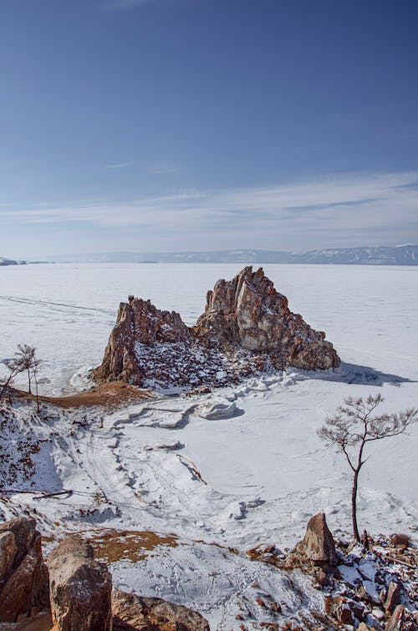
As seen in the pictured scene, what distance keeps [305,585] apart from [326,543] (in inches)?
56.4

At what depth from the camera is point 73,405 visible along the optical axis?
83.7 feet

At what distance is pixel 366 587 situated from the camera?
37.7 feet

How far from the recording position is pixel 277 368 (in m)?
33.3

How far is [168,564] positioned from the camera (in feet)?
36.2

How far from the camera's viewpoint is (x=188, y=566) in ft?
36.9

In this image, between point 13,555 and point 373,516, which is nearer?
point 13,555

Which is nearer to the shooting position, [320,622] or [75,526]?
[320,622]

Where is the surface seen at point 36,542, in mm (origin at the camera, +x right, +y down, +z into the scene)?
(-3496, 4605, 7750)

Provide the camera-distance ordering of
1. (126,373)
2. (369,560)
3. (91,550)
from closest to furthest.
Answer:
(91,550) < (369,560) < (126,373)

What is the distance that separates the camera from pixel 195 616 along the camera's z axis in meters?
8.12

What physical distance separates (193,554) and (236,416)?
13.6 m

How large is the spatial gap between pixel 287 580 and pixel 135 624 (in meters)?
5.73

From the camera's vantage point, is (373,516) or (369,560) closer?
(369,560)

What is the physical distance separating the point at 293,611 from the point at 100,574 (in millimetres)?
6760

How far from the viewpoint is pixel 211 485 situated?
17781 mm

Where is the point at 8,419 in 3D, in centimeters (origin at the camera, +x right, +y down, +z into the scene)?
(-1075, 557, 2055)

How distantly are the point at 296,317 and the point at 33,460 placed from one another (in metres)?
26.6

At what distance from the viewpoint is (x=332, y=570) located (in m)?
12.0

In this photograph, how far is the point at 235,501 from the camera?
16.4 meters

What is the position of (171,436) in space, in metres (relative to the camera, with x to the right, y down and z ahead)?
(-2.17, 7.08, 22.36)

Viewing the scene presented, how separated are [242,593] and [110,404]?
17.6 m

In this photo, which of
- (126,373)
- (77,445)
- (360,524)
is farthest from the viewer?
(126,373)
